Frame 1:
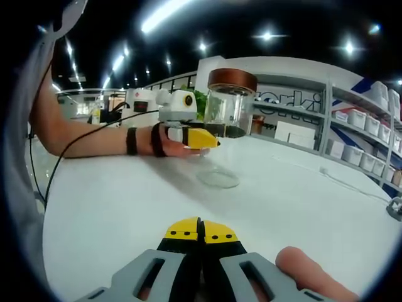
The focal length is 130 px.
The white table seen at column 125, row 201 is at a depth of 13 cm.
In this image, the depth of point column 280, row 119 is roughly 221 cm.
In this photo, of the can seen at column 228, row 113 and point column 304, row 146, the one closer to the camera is the can seen at column 228, row 113.
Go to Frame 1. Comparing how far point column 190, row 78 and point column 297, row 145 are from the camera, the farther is point column 190, row 78.
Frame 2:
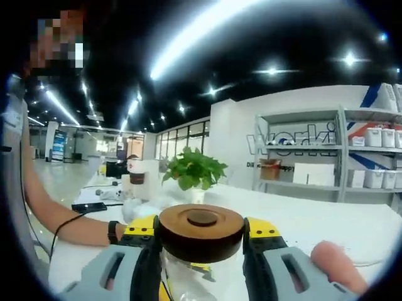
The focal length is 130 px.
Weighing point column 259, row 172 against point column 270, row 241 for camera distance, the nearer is point column 270, row 241.
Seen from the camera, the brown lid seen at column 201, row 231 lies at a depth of 8 cm.
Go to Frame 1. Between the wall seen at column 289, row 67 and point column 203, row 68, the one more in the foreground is the wall seen at column 289, row 67.
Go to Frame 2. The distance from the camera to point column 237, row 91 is 310 cm.
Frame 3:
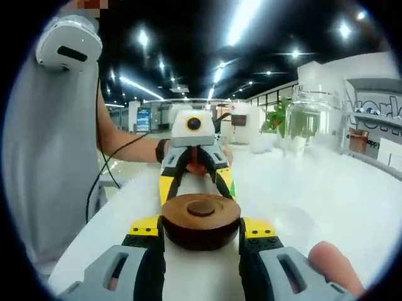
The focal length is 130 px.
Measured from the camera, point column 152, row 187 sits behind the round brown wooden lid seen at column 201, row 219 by 13 cm.
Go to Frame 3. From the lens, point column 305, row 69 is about 203 cm away.
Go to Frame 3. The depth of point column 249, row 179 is 27 cm.
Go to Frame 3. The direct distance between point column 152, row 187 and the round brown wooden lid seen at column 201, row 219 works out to 16 cm.
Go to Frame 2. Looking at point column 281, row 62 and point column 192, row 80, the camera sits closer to point column 281, row 62.
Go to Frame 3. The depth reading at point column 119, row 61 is 231 cm.
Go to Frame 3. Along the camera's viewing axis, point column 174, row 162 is 20 cm out.
